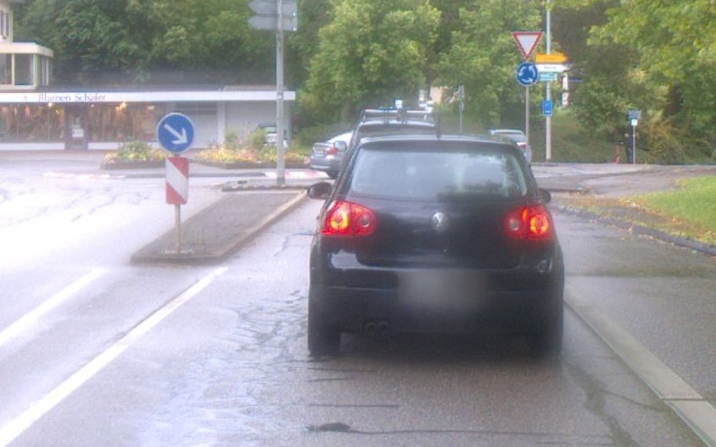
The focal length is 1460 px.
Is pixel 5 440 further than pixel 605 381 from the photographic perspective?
No

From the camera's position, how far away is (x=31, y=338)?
10505 millimetres

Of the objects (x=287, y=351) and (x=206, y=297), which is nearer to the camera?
(x=287, y=351)

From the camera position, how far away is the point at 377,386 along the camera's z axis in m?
8.71

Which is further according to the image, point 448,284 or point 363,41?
point 363,41

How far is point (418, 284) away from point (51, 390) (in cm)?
231

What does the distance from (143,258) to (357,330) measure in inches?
274

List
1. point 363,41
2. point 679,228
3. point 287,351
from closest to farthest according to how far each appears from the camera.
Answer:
1. point 287,351
2. point 679,228
3. point 363,41

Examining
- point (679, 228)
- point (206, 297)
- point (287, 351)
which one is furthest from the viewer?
point (679, 228)

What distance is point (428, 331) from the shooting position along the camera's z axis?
9.19m

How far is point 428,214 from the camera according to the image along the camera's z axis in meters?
9.23

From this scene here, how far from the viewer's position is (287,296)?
13.2 meters

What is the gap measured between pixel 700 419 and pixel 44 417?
345 centimetres

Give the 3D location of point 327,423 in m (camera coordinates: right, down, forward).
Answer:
(-0.15, 0.98, 7.61)

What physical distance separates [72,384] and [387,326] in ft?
6.53

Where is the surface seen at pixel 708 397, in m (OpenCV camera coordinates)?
(2.02, 0.96, 8.46)

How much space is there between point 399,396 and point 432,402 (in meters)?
0.26

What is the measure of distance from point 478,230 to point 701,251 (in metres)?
10.5

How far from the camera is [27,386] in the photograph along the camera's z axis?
8556mm

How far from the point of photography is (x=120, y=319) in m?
11.5

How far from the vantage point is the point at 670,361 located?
969 centimetres

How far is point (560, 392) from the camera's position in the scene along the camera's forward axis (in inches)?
344

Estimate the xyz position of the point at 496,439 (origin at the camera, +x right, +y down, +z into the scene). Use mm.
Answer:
(702, 1035, 7419)
